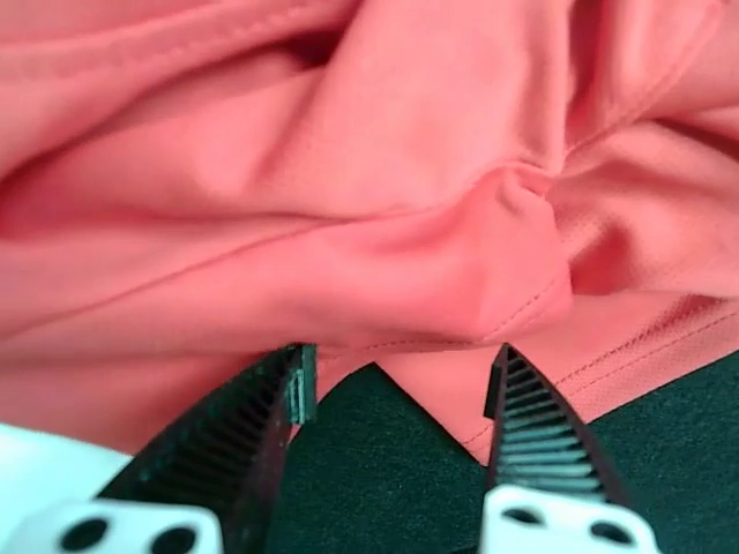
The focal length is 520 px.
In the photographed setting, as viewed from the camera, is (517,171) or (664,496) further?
(664,496)

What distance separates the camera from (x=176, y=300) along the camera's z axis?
0.376ft

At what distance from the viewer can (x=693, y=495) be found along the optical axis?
227mm

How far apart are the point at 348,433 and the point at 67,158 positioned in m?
0.13

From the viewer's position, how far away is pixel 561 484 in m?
0.08

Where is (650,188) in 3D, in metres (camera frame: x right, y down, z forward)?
(0.076, -0.021, 0.137)

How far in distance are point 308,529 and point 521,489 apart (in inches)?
6.15

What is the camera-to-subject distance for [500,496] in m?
0.08

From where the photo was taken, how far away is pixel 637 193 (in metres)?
0.14

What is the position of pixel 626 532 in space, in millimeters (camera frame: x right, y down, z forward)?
(38, 37, 73)

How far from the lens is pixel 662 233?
0.446ft

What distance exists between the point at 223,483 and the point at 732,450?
21.8cm

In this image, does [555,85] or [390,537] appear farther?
[390,537]

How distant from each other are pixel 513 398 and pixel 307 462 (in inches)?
4.37

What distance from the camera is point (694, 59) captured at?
113 millimetres

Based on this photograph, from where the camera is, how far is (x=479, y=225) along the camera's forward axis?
12.7cm

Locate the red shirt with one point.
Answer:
(348,196)

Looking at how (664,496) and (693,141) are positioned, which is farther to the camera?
(664,496)
